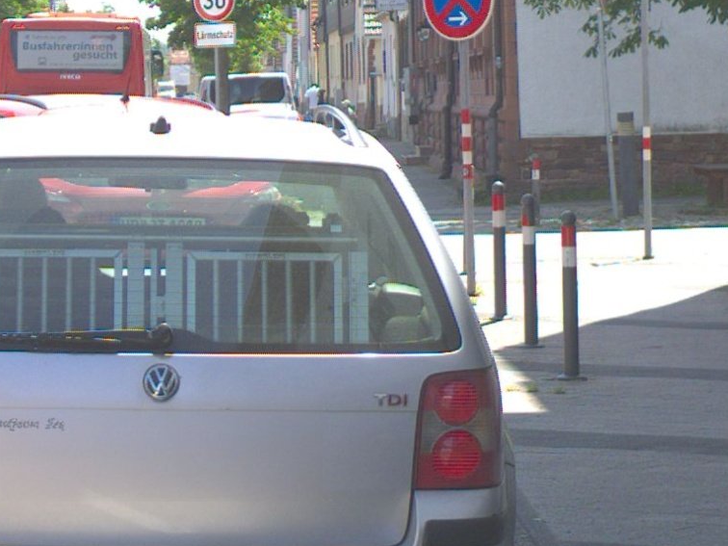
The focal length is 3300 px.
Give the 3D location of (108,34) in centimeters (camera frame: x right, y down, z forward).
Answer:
(-423, -393, 5452)

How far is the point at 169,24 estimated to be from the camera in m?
54.6

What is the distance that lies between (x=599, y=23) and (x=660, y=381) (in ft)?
93.4

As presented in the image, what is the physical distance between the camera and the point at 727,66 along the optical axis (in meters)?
44.9

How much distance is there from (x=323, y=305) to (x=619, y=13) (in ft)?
123

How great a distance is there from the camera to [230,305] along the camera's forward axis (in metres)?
7.57

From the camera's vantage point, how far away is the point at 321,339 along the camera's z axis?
774 cm

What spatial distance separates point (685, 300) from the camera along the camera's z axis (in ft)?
72.9

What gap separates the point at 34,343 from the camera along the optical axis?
284 inches

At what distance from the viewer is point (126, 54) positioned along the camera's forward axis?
54.5 m

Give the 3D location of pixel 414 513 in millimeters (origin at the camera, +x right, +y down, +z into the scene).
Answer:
(109, 520, 7222)

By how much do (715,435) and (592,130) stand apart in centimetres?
3084

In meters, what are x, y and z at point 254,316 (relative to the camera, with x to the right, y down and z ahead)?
(-0.25, 0.10, 7.53)

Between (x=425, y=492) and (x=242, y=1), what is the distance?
37.5 meters

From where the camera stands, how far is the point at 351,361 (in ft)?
24.2

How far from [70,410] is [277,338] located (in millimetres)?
580

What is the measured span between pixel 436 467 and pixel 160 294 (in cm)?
75

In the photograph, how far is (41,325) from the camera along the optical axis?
7390mm
